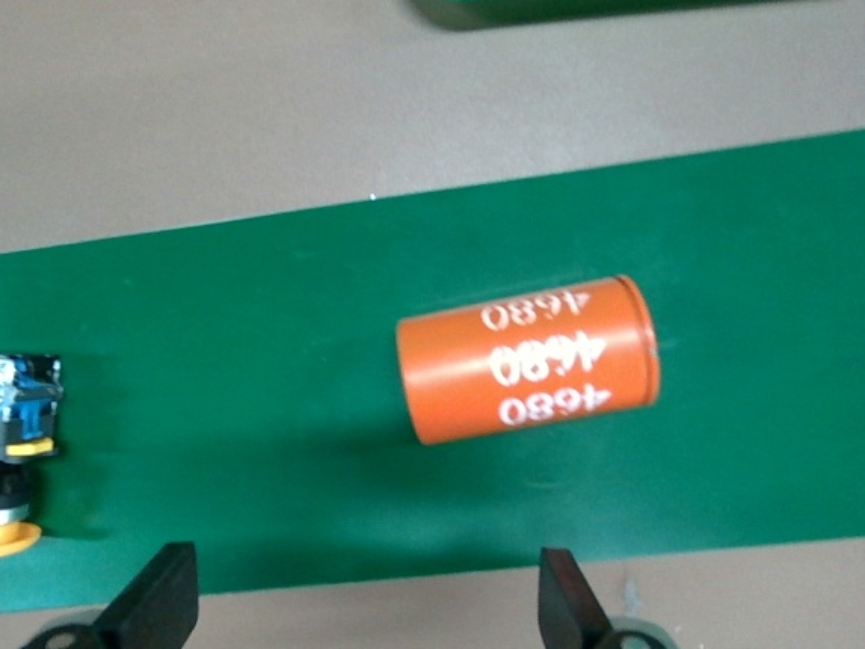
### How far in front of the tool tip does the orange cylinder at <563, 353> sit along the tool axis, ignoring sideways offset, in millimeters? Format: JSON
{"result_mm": 22}

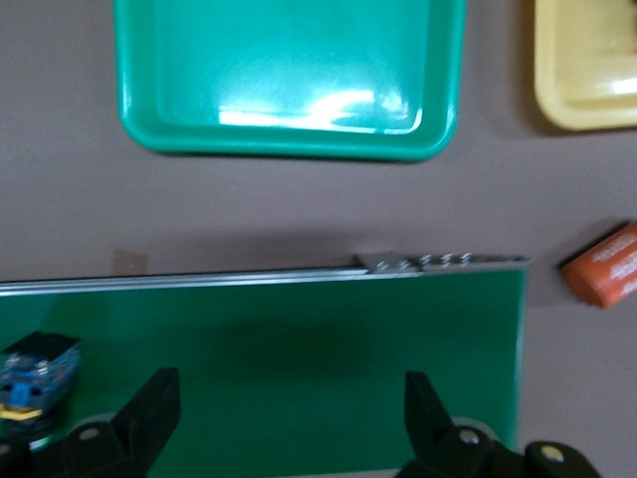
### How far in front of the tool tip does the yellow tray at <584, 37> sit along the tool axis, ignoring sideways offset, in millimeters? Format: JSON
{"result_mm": 165}

